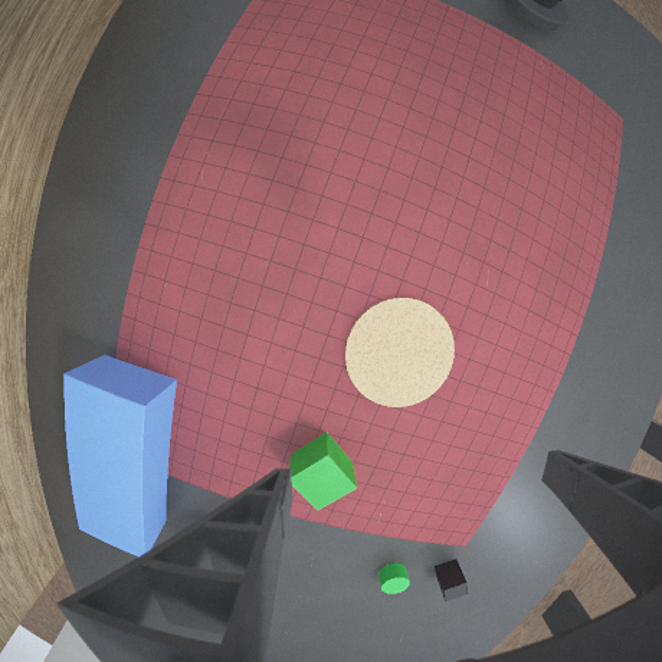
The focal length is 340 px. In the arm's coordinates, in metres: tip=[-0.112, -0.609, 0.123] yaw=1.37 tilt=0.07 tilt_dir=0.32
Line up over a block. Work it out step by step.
Block: at (451, 580)
Where the gripper would land: (364, 351)
Error right in the image ≈ 0.115 m
Error up in the image ≈ -0.285 m
Image right, in the arm's axes = (cos(yaw), sin(yaw)) = (cos(1.37), sin(1.37)) = (0.199, 0.980)
Image up, in the arm's axes = (-sin(yaw), cos(yaw)) = (-0.980, 0.199)
Move = error right * image right + error up * image up = 0.115 * (0.199, 0.980) + (-0.285) * (-0.980, 0.199) = (0.302, 0.056) m
Target = tip + move = (-0.112, -0.609) + (0.302, 0.056) = (0.190, -0.553) m
Length of the move = sqrt(0.302^2 + 0.056^2) = 0.307 m
Lined up already (within 0.02 m)? 0.307 >= 0.02, so no
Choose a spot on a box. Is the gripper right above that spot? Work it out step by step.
Box: at (118, 451)
Where the gripper would land: (364, 351)
Error right in the image ≈ -0.208 m
Error up in the image ≈ -0.069 m
Image right, in the arm's axes = (cos(yaw), sin(yaw)) = (cos(1.37), sin(1.37)) = (0.199, 0.980)
Image up, in the arm's axes = (-sin(yaw), cos(yaw)) = (-0.980, 0.199)
Move = error right * image right + error up * image up = -0.208 * (0.199, 0.980) + (-0.069) * (-0.980, 0.199) = (0.026, -0.218) m
Target = tip + move = (-0.112, -0.609) + (0.026, -0.218) = (-0.086, -0.827) m
Length of the move = sqrt(0.026^2 + (-0.218)^2) = 0.220 m
Lined up (within 0.02 m)? 0.220 >= 0.02, so no
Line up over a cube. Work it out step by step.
Cube: at (323, 472)
Where the gripper would land: (364, 351)
Error right in the image ≈ -0.037 m
Error up in the image ≈ -0.095 m
Image right, in the arm's axes = (cos(yaw), sin(yaw)) = (cos(1.37), sin(1.37)) = (0.199, 0.980)
Image up, in the arm's axes = (-sin(yaw), cos(yaw)) = (-0.980, 0.199)
Move = error right * image right + error up * image up = -0.037 * (0.199, 0.980) + (-0.095) * (-0.980, 0.199) = (0.086, -0.055) m
Target = tip + move = (-0.112, -0.609) + (0.086, -0.055) = (-0.026, -0.664) m
Length of the move = sqrt(0.086^2 + (-0.055)^2) = 0.102 m
Lined up already (within 0.02 m)? 0.102 >= 0.02, so no
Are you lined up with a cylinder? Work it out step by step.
Cylinder: at (393, 579)
Where the gripper would land: (364, 351)
Error right in the image ≈ 0.043 m
Error up in the image ≈ -0.274 m
Image right, in the arm's axes = (cos(yaw), sin(yaw)) = (cos(1.37), sin(1.37)) = (0.199, 0.980)
Image up, in the arm's axes = (-sin(yaw), cos(yaw)) = (-0.980, 0.199)
Move = error right * image right + error up * image up = 0.043 * (0.199, 0.980) + (-0.274) * (-0.980, 0.199) = (0.277, -0.012) m
Target = tip + move = (-0.112, -0.609) + (0.277, -0.012) = (0.165, -0.621) m
Length of the move = sqrt(0.277^2 + (-0.012)^2) = 0.277 m
Lined up (within 0.02 m)? 0.277 >= 0.02, so no
